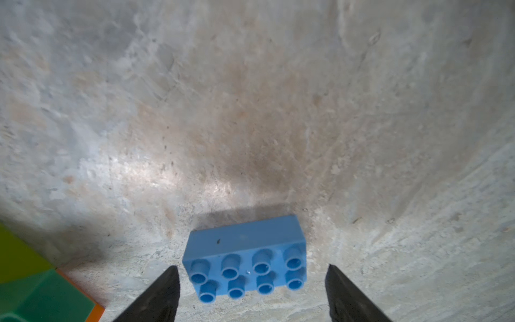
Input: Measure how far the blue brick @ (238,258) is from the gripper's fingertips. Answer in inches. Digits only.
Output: 0.4
